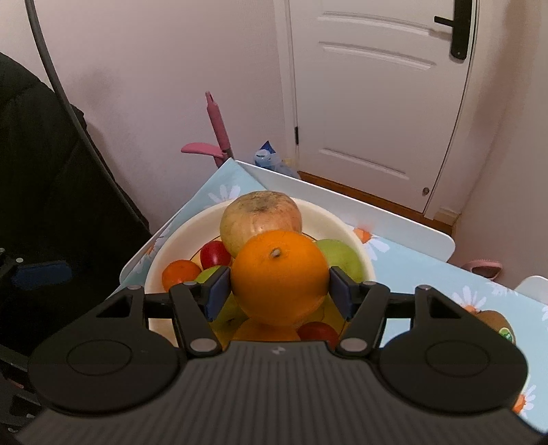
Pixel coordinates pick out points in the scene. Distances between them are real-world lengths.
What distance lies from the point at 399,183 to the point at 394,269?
43.10 inches

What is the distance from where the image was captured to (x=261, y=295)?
0.12 meters

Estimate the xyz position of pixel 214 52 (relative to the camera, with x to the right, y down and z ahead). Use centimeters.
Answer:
(-21.2, -53.9, 73.8)

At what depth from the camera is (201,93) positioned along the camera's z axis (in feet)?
2.54

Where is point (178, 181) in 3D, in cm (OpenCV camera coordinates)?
(-33.9, -9.8, 84.0)

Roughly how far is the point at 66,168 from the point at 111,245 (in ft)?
0.68

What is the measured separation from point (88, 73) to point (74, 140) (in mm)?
198

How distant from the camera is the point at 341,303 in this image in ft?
0.35

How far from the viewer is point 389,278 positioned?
226 millimetres

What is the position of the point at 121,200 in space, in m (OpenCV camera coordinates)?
(-0.309, -0.020, 0.445)

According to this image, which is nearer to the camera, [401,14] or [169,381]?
[169,381]

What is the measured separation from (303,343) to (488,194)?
3.462 feet

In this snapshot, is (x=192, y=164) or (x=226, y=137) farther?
(x=192, y=164)

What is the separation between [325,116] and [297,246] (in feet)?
3.82

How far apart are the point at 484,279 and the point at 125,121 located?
0.80m

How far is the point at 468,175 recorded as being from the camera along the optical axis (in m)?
0.92

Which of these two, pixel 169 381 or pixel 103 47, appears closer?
pixel 169 381

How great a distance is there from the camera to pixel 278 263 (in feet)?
0.39

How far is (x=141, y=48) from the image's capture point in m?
0.51

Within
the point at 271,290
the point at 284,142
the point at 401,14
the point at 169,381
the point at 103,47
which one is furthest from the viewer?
the point at 284,142

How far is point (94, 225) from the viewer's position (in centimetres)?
44.2

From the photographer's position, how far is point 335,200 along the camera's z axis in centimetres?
25.8

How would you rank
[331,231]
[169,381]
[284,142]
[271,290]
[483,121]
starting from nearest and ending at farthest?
[169,381], [271,290], [331,231], [483,121], [284,142]
